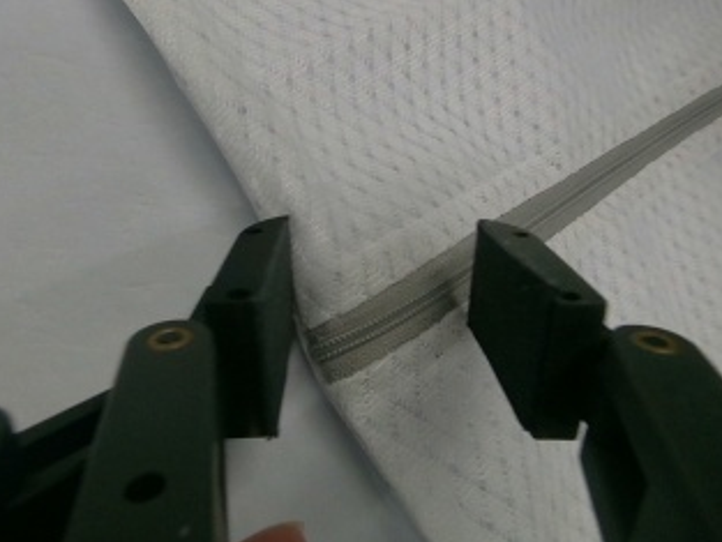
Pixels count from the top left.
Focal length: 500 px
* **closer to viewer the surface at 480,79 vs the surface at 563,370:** surface at 563,370
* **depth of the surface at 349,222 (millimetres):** 125
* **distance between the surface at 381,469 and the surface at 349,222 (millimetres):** 58
